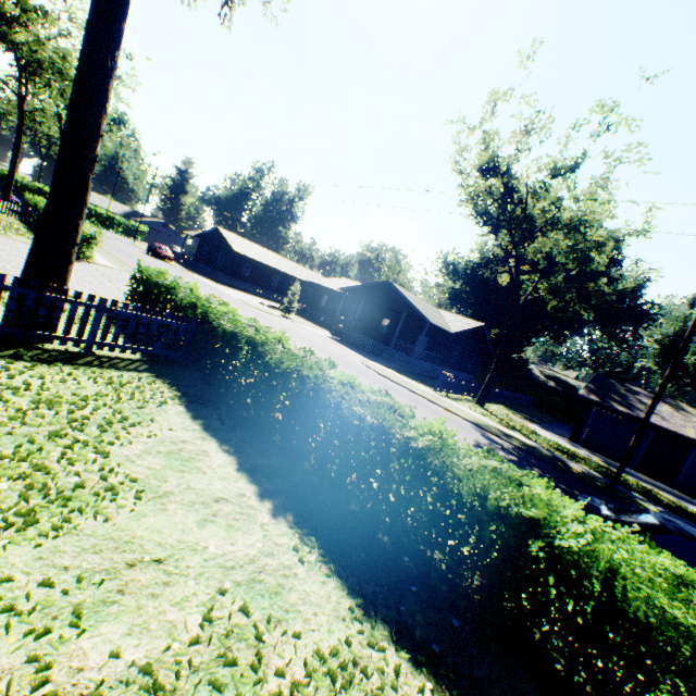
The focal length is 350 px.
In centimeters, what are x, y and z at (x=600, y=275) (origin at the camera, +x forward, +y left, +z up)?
(4625, -3360, 961)

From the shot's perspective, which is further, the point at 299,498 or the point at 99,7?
the point at 99,7

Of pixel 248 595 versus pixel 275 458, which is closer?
pixel 248 595

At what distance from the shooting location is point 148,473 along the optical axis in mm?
4676

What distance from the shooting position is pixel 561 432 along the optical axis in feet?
97.1

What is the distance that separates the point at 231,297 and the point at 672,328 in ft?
202

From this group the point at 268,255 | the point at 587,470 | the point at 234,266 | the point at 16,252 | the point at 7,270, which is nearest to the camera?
the point at 7,270

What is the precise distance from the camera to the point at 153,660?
8.75ft

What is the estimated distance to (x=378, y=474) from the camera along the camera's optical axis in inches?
215

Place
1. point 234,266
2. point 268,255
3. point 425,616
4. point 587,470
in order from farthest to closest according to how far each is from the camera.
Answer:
1. point 268,255
2. point 234,266
3. point 587,470
4. point 425,616

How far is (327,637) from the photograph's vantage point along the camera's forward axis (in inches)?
134

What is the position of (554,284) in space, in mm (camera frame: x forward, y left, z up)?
(23500, -13916, 4296)

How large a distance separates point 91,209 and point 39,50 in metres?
30.1

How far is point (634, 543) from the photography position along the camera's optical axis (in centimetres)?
404

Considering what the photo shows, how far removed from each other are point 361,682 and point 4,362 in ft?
23.6

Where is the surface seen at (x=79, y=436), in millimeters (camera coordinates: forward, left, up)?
(4793, 3692, -1221)

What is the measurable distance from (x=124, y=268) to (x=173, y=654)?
976 inches

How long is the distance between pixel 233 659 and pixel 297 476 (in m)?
3.26

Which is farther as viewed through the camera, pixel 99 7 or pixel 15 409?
pixel 99 7

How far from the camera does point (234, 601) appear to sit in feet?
11.0

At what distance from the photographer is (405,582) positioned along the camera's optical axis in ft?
15.0

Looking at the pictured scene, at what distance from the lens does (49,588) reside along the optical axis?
287 centimetres

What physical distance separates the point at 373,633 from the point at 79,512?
333 centimetres
